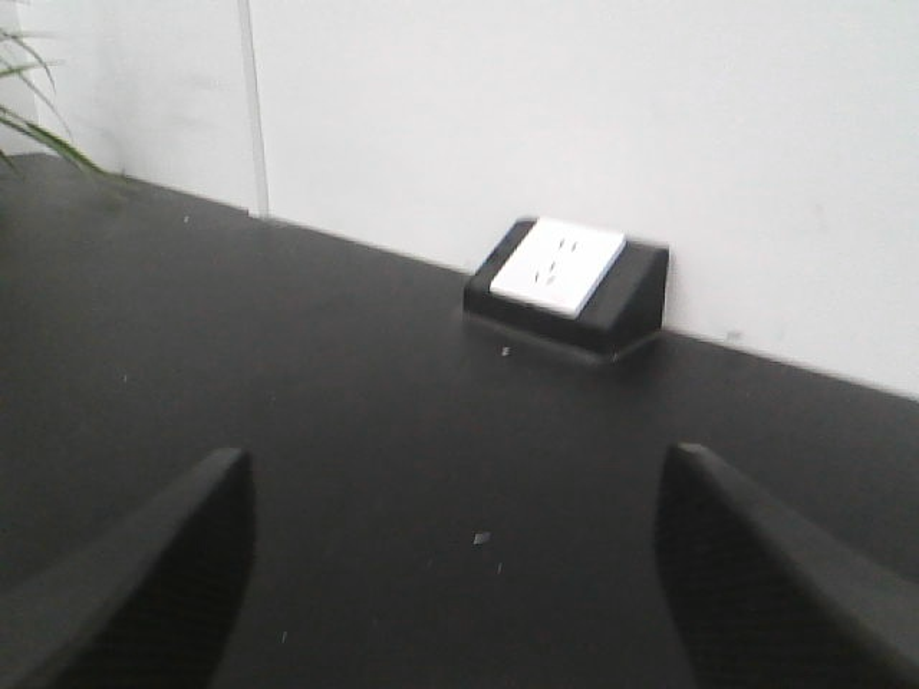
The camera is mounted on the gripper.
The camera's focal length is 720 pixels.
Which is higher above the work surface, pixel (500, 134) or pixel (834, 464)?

pixel (500, 134)

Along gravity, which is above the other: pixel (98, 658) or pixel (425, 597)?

pixel (98, 658)

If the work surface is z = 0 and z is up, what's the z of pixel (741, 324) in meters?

0.017 m

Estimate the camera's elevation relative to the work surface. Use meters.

0.229 m

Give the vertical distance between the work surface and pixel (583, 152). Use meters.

0.129 m

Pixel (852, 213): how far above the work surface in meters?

0.111 m

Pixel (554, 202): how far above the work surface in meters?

0.083 m

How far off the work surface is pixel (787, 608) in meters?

0.169 m

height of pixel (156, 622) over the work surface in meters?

0.167 m

